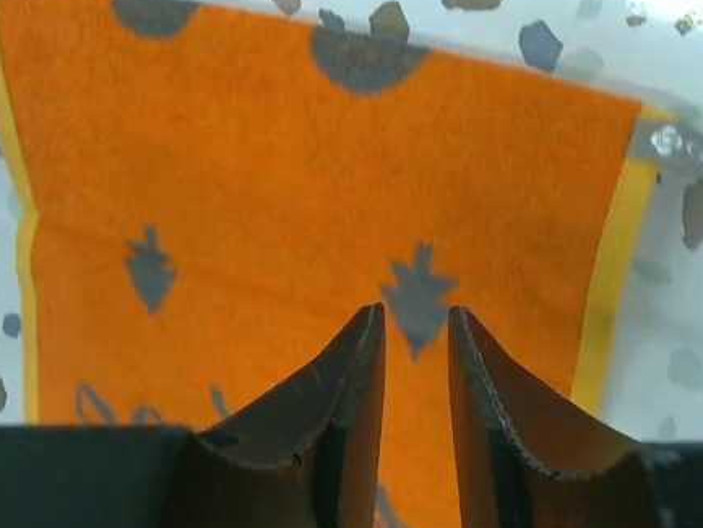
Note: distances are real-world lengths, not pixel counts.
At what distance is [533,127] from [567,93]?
1.3 centimetres

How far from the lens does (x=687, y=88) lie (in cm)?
16.8

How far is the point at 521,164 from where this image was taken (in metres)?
0.185

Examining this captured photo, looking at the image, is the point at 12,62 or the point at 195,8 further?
the point at 12,62

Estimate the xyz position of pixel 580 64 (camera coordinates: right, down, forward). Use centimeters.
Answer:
(6.7, -5.9, 18.0)

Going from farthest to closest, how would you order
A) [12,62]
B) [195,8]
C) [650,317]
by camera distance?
[12,62], [195,8], [650,317]

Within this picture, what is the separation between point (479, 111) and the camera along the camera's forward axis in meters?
0.189

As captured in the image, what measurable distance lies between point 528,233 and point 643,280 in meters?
0.039

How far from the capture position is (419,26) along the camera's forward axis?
7.83 inches

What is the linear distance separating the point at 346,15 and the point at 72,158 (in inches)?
5.14

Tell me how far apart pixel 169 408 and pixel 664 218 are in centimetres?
21.3

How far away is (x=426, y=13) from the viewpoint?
19.7 cm

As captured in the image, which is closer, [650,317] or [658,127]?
[658,127]

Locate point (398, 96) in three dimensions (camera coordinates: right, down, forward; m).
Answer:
(0.015, -0.053, 0.200)

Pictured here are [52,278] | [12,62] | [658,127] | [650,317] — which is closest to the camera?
[658,127]

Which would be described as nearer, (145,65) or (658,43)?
(658,43)

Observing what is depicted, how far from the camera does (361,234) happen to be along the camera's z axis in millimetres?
219

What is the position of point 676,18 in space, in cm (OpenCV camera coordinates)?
(9.0, -6.8, 16.5)

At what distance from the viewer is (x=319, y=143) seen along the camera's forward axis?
217 mm

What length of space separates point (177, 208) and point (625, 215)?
164 millimetres

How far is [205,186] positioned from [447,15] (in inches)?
4.25

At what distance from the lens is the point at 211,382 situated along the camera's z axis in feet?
0.886

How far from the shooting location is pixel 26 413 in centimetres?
33.8
